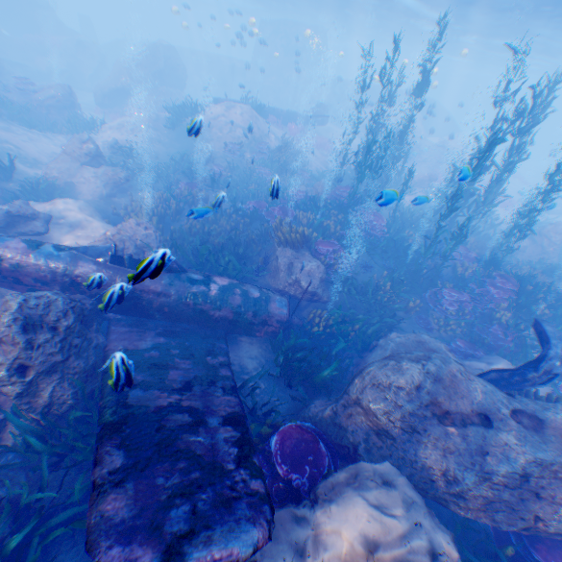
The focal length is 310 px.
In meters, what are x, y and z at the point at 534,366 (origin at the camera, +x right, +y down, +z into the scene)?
(5.48, 1.85, 6.62)

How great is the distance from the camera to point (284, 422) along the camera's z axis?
6.57m

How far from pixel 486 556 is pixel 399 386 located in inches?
137

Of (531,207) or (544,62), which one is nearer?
(531,207)

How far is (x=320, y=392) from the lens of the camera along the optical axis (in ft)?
26.0

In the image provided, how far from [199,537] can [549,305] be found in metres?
14.1

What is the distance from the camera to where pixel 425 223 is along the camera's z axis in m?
16.2

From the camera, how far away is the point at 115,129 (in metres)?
19.1

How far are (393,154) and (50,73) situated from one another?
3406 centimetres

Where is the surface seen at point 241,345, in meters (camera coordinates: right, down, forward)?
(-1.07, 1.75, 8.29)

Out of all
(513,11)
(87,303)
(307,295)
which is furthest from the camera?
(513,11)

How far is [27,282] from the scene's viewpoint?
704cm

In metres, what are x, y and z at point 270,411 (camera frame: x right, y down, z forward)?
(-0.23, 2.86, 6.64)

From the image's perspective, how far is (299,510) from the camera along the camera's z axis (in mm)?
4338

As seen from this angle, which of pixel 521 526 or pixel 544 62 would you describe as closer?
pixel 521 526

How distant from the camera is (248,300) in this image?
8369 millimetres

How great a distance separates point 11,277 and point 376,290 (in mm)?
10565

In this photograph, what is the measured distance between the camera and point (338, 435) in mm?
6243

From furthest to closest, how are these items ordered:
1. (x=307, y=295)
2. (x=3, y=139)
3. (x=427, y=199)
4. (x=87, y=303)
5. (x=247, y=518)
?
(x=3, y=139) → (x=307, y=295) → (x=427, y=199) → (x=87, y=303) → (x=247, y=518)

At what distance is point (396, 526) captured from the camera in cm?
380

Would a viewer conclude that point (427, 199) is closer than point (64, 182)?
Yes

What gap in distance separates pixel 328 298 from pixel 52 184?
12646 millimetres

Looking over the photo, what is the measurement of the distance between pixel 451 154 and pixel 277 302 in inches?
801
